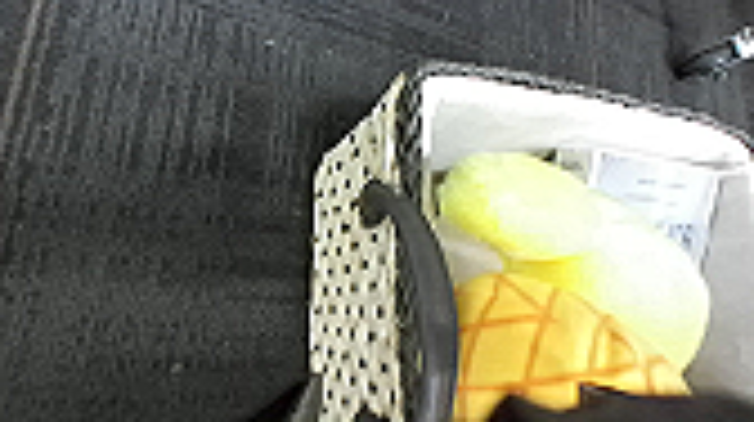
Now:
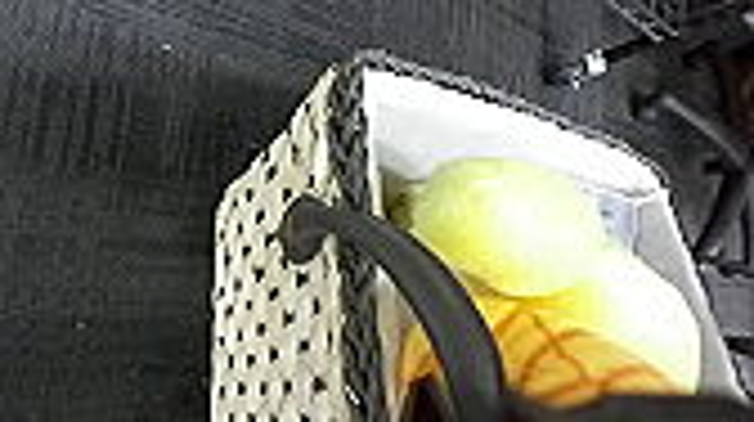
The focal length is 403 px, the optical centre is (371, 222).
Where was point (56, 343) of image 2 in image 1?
[148, 390]
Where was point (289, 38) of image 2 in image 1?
[396, 30]
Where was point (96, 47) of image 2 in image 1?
[198, 42]
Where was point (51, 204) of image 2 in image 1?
[148, 217]
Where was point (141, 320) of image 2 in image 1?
[245, 362]
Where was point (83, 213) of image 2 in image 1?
[182, 228]
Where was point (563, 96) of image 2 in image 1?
[701, 89]
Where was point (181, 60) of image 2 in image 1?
[285, 56]
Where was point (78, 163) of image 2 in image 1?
[177, 171]
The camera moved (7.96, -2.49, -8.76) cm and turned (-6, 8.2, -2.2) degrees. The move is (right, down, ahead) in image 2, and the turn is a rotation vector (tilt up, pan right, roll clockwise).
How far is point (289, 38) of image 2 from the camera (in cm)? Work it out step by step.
Match in image 1: (396, 30)
Lens distortion: small
With the camera's turn undone = (396, 30) rotated by (6, -8.2, 2.2) degrees = (347, -25)
Shift in y = -25 - 38 = -63 px
Pixels from centre = -25 - 222 = -247 px
Depth = (focal length · move down - pixels from centre · move ahead) / shift = (403 · (-2.49) - (-247) · (-8.76)) / (-63) = (-1003.47 - 2163.72) / (-63) = -3167.19 / (-63) = 50.3 cm
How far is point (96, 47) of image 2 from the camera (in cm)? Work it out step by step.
Match in image 1: (198, 42)
Lens distortion: small
With the camera's turn undone = (198, 42) rotated by (6, -8.2, 2.2) degrees = (121, -37)
Shift in y = -37 - 47 = -84 px
Pixels from centre = -37 - 222 = -259 px
Depth = (focal length · move down - pixels from centre · move ahead) / shift = (403 · (-2.49) - (-259) · (-8.76)) / (-84) = (-1003.47 - 2268.84) / (-84) = -3272.31 / (-84) = 39.0 cm
